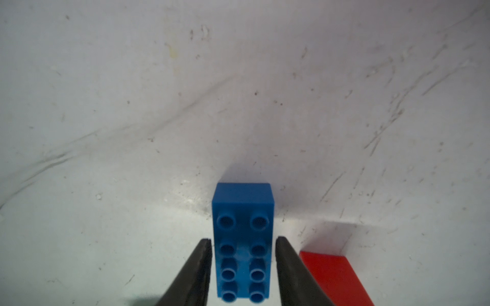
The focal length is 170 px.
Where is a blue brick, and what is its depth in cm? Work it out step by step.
Pixel: (242, 202)
Edges: (214, 242), (271, 243)
Apparent size = sqrt((271 - 214)^2 + (243 - 242)^2) = 57 px
Actual size ≈ 3.0 cm
Distance from the camera = focal length * actual size / apparent size = 170 * 3.0 / 57 = 8.9 cm
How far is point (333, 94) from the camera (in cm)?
8.8
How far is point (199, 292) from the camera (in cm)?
7.6
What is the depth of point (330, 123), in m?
0.092
